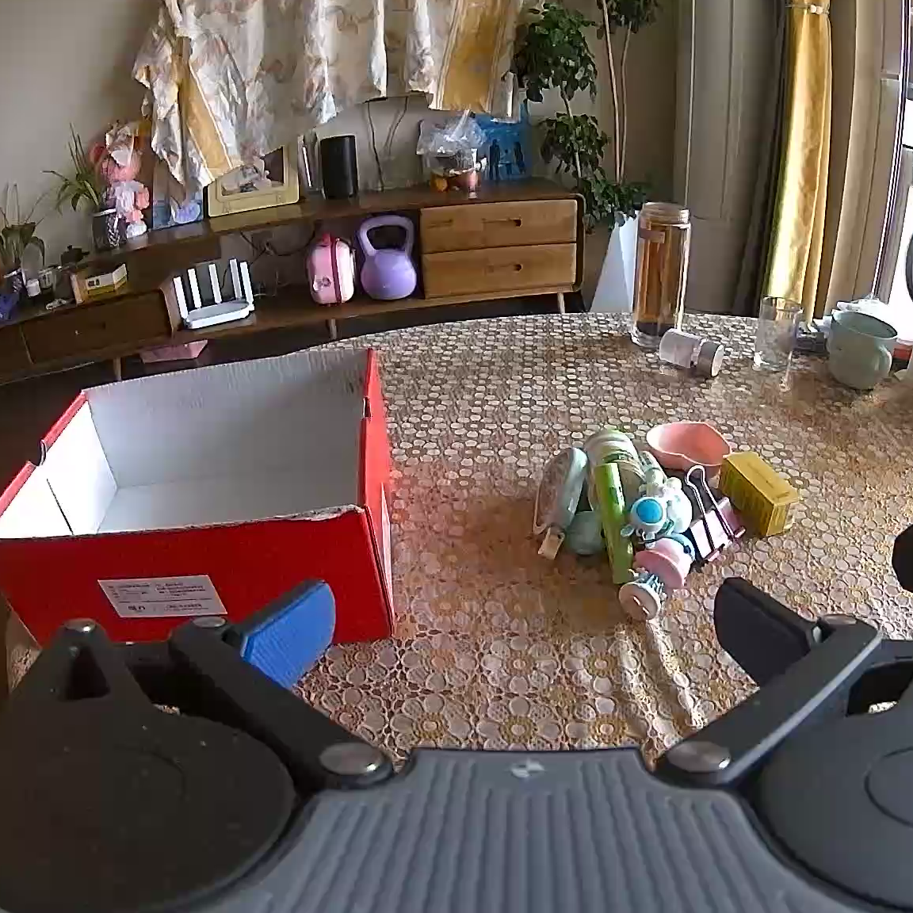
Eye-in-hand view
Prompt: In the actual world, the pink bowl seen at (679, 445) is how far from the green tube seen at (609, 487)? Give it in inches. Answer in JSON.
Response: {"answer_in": 5.9}

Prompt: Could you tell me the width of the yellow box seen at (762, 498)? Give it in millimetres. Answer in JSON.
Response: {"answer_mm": 45}

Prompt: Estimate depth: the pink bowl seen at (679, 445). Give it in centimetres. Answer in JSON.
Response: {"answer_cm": 52.7}

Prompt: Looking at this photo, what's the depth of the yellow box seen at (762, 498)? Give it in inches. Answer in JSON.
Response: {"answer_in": 16.8}

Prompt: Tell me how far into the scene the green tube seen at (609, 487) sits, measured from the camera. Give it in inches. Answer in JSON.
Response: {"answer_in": 15.9}

